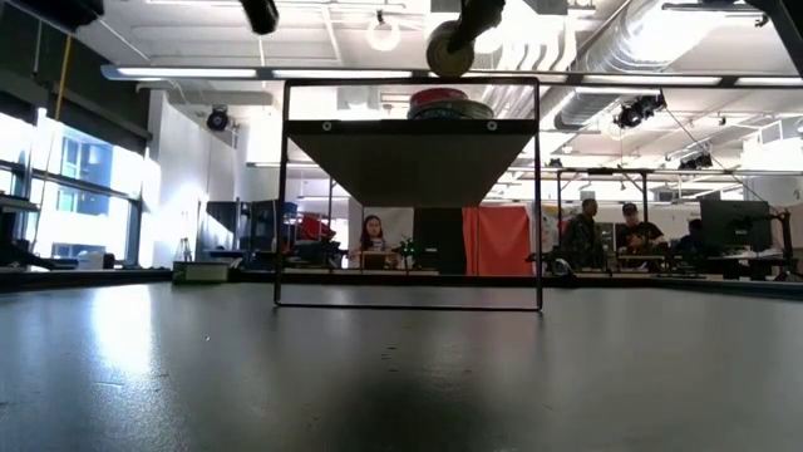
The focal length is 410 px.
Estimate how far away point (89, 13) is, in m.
0.361
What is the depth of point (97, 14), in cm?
37.5
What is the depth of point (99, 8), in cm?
33.2
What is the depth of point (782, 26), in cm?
43.2
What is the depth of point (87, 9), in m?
0.358
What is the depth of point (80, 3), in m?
0.352
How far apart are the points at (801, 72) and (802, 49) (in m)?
0.027
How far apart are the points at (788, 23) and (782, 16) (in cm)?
1.2
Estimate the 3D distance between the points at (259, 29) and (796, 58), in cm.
54.3
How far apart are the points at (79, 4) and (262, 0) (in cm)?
15.9
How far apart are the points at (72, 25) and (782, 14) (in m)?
0.691
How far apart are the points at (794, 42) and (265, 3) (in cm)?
52.5
